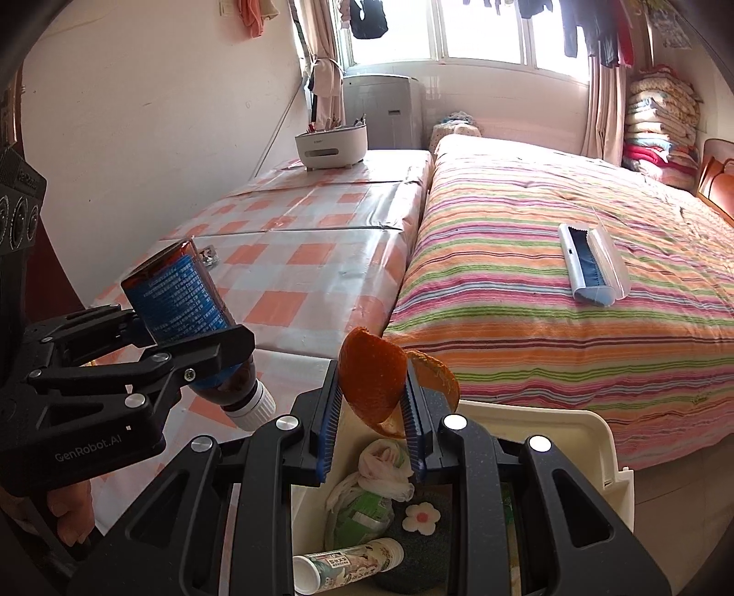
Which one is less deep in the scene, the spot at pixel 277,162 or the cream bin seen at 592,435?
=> The cream bin seen at 592,435
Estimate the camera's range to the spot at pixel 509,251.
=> 0.320 m
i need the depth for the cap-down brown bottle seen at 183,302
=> 0.100 m
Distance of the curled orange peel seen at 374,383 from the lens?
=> 0.094 m
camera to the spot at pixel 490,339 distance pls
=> 0.236 m
